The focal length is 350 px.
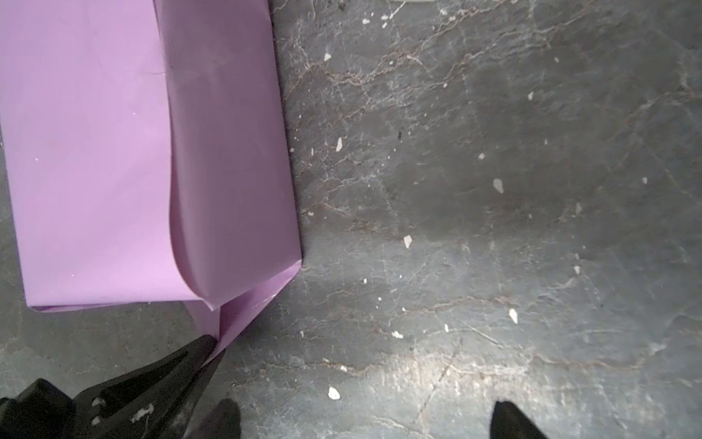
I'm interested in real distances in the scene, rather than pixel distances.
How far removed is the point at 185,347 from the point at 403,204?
0.522 feet

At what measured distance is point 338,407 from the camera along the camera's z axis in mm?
203

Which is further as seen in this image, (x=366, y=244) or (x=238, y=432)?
(x=366, y=244)

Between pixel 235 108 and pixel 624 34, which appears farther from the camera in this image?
pixel 235 108

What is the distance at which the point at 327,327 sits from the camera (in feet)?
0.666

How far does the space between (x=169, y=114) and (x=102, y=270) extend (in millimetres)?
77

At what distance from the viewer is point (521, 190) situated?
15.2cm

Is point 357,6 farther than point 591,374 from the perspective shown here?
Yes

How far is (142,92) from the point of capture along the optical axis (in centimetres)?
14.9

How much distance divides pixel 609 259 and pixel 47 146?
264mm

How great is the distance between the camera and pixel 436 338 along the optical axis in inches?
6.85

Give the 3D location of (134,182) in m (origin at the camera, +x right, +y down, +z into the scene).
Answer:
(-0.092, -0.015, 0.154)

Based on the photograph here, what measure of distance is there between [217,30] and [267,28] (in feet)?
0.126

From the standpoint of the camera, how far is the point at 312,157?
0.199 meters

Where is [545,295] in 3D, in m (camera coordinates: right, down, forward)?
(0.087, 0.032, 0.150)

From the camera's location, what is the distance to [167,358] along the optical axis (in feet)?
0.730

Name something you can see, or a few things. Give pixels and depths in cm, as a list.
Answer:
- parcel (108,122): 15.8 cm

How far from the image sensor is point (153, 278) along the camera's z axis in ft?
0.502
